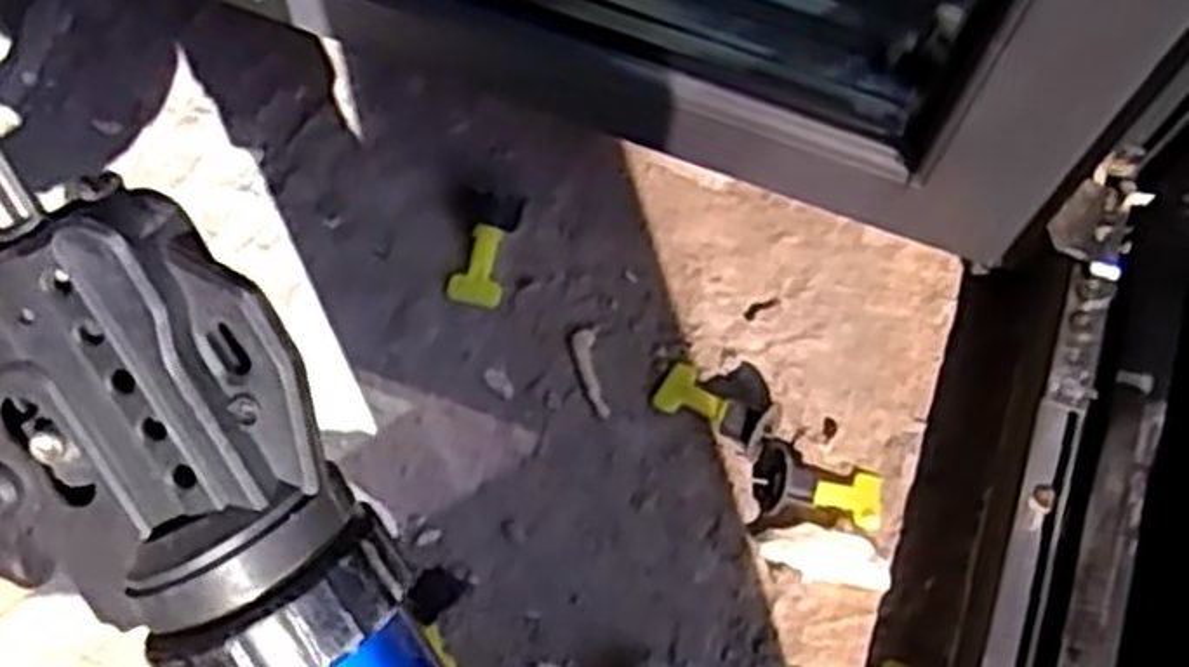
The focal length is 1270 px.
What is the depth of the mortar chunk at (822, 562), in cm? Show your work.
Endpoints: (756, 540), (889, 571)
Real size ≈ 6.6 cm
Apparent size = √((889 − 756)² + (571 − 540)²) = 137 px
Depth = focal length × real size ÷ apparent size = 1270 × 6.6 ÷ 137 = 61.2 cm
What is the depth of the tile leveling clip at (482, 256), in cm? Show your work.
Endpoints: (494, 191), (471, 305)
Real size ≈ 6.1 cm
Apparent size = √((494 − 471)² + (305 − 191)²) = 116 px
Depth = focal length × real size ÷ apparent size = 1270 × 6.1 ÷ 116 = 66.8 cm
